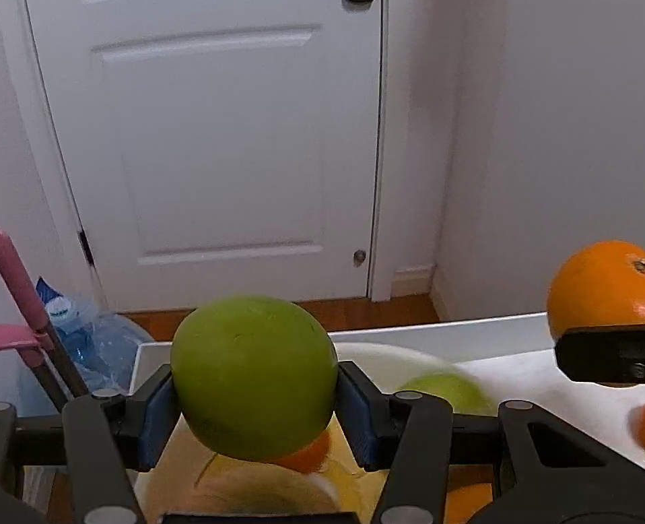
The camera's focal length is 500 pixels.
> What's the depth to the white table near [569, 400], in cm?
28.5 centimeters
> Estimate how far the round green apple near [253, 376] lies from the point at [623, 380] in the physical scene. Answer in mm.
115 millimeters
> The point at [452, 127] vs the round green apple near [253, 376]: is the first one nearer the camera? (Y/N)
N
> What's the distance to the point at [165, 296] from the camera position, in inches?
54.0 inches
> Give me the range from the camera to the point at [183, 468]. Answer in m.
0.225 meters
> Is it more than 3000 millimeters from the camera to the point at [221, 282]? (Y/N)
N
